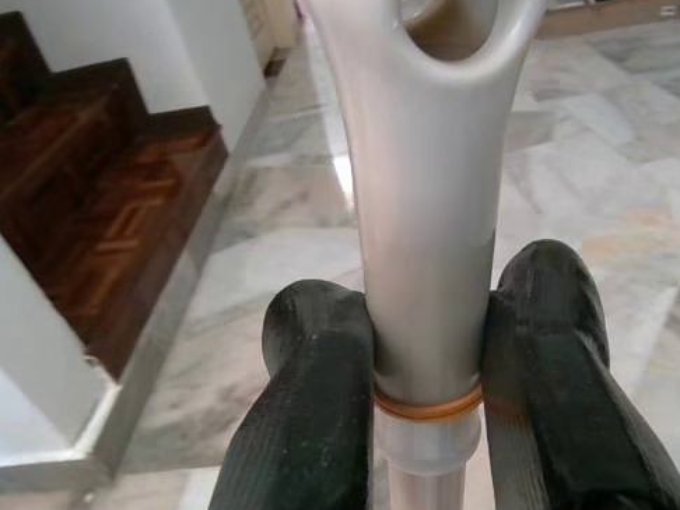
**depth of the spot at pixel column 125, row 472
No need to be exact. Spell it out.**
One hundred eight centimetres

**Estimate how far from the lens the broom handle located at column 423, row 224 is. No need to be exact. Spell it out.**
Eight centimetres

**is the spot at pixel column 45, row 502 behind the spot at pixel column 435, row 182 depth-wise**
Yes

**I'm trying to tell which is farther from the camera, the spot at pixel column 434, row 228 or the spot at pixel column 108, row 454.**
The spot at pixel column 108, row 454

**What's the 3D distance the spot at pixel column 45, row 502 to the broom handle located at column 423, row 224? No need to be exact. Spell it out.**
One hundred twenty-two centimetres

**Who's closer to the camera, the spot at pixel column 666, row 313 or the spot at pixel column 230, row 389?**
The spot at pixel column 666, row 313

